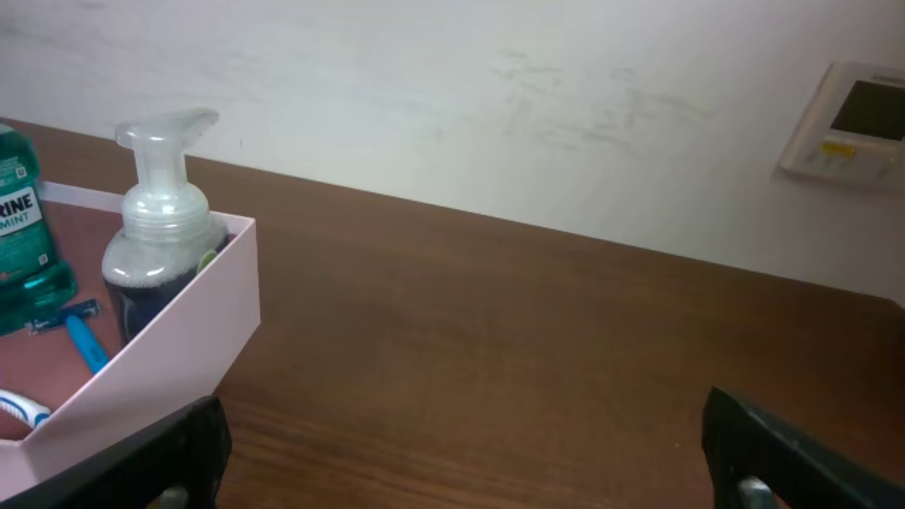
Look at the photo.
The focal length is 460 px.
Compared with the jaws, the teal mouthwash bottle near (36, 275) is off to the left.
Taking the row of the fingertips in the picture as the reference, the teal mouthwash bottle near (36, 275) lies above it.
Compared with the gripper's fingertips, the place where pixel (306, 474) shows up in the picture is lower.
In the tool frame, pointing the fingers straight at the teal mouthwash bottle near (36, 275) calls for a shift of 291 millimeters to the left and 75 millimeters down.
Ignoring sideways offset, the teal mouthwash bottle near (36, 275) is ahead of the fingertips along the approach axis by 210 millimeters.
